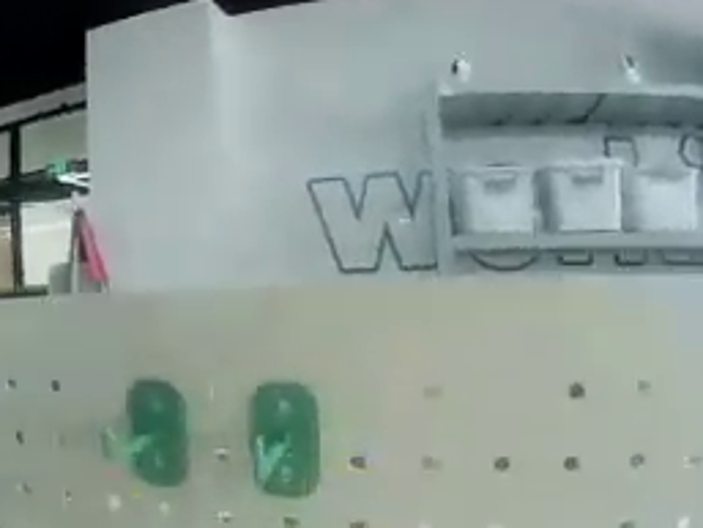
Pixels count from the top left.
the spot at (149, 20) depth:
2.69 m
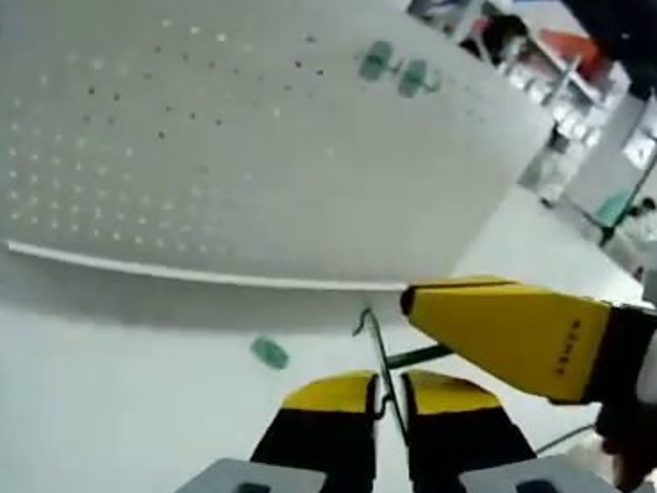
the spot at (388, 179) depth:
0.46 m
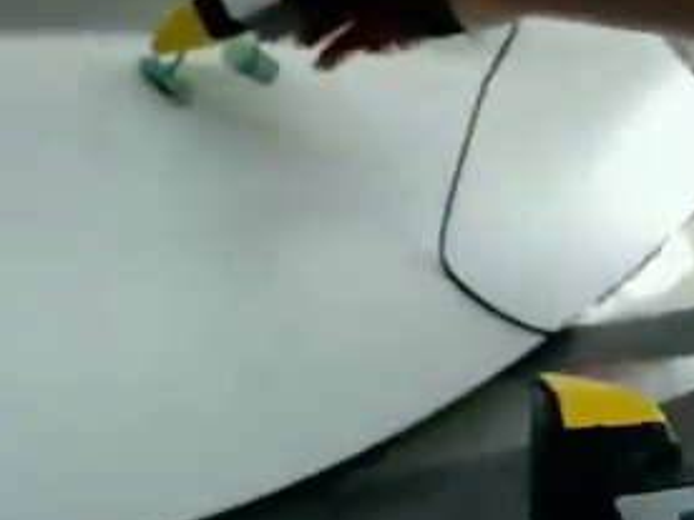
the spot at (187, 111) depth:
0.31 m
